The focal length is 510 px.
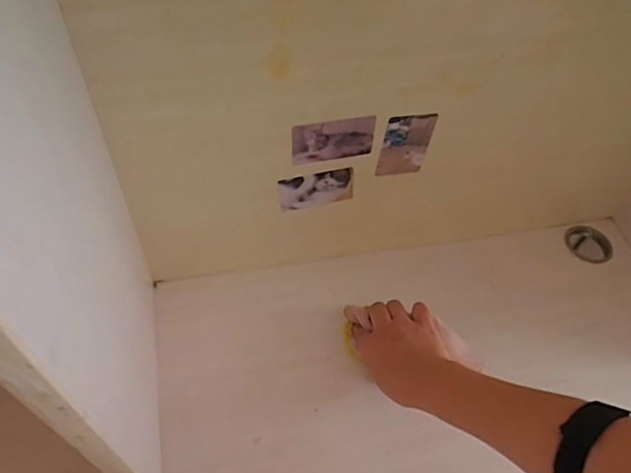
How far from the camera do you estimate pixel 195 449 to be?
532mm

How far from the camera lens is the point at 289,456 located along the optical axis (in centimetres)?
53.9

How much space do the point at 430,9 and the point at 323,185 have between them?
0.709 feet

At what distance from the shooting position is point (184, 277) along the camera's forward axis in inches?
26.14

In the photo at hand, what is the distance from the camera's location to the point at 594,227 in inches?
30.47

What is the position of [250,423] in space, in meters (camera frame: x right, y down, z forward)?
(-0.071, 0.203, 0.557)

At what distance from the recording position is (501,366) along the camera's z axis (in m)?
0.613

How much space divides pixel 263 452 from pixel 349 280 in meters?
0.226

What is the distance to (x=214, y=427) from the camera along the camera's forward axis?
1.799ft

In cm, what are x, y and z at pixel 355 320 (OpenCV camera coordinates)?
(4.8, 10.1, 61.1)

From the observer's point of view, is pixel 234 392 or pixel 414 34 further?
pixel 234 392

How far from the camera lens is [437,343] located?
0.532 m

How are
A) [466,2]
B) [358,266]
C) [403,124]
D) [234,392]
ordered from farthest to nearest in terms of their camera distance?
[358,266], [234,392], [403,124], [466,2]

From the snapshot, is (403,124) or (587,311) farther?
(587,311)

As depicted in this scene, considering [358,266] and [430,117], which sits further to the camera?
[358,266]

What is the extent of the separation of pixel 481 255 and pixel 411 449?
29.0 centimetres

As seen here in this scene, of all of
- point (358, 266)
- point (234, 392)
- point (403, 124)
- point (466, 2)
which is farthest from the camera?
point (358, 266)

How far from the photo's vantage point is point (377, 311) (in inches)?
23.05

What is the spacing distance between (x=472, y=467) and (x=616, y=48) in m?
0.463

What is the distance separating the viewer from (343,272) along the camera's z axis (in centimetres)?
65.9

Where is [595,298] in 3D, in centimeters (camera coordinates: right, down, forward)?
(37.6, 8.3, 68.5)

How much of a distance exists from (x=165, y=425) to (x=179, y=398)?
31 millimetres

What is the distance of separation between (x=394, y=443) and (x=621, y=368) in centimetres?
30.6
